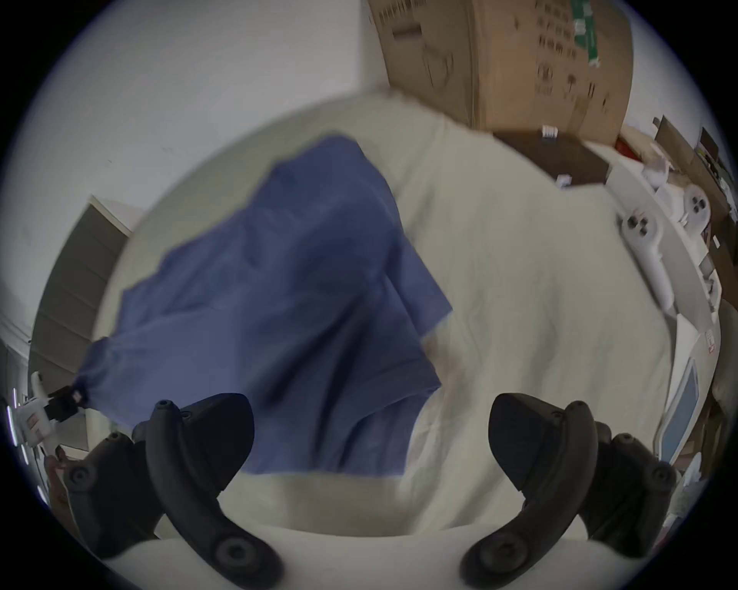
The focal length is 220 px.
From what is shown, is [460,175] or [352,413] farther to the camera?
[460,175]

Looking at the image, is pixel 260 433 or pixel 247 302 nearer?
pixel 260 433

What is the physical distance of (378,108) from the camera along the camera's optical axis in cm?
36.8

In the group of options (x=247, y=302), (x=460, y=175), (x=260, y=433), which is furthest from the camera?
(x=460, y=175)

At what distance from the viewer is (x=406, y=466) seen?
11.4 centimetres

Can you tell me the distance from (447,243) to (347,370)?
5.25 inches

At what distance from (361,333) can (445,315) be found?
0.063 meters

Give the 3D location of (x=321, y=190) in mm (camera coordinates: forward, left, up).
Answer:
(227, 54, 119)

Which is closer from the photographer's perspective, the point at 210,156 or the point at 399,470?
the point at 399,470

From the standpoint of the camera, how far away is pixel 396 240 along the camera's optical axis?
0.615ft

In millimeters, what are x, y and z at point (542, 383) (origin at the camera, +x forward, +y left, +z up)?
(115, -124, -63)

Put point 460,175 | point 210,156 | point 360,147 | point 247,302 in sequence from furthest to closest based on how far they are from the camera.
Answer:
point 210,156
point 360,147
point 460,175
point 247,302

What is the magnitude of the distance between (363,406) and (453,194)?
21.6 centimetres

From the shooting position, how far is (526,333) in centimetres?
13.4

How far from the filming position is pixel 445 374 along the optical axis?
0.136 m

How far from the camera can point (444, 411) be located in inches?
4.93

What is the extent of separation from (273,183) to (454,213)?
0.802 feet

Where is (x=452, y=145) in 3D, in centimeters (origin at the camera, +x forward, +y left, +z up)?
(25.0, -12.1, 21.6)

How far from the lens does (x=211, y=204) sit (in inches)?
12.48

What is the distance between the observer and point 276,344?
0.529 feet

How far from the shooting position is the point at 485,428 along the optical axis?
114mm

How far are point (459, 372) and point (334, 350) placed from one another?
3.54 inches

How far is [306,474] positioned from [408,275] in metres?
0.175
